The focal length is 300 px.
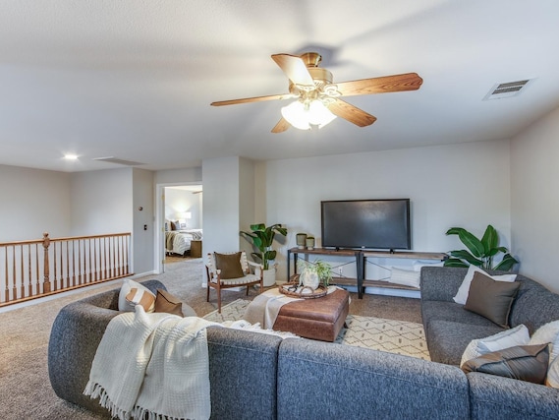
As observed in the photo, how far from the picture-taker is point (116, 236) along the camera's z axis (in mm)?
6057

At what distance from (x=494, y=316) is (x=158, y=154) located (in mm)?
4780

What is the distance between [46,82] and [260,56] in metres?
1.66

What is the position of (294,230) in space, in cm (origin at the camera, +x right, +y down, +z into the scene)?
(26, 38, 551)

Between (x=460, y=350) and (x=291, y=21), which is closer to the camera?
(x=291, y=21)

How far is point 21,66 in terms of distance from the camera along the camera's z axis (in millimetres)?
1922

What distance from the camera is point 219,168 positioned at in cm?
529

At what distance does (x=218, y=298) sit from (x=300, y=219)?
2149mm

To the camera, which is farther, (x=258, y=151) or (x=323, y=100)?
(x=258, y=151)

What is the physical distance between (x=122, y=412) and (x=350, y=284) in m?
3.69

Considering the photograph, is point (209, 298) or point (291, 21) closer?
point (291, 21)

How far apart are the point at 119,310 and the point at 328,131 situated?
9.69 ft

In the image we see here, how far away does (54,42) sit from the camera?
167 cm

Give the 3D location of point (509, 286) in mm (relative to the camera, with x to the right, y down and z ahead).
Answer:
(1910, 638, 2554)

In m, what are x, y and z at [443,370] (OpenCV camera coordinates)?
(0.64, 0.62, 1.18)

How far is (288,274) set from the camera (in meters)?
5.35

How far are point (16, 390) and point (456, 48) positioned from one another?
395 centimetres

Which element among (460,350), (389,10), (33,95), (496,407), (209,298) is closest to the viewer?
(496,407)

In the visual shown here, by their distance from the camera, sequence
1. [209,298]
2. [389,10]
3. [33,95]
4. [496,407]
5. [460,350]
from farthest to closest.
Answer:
[209,298] → [33,95] → [460,350] → [389,10] → [496,407]

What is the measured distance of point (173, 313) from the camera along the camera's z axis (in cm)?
214

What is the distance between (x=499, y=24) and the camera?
5.40 feet

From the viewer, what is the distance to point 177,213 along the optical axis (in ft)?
35.3

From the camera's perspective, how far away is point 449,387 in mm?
1123
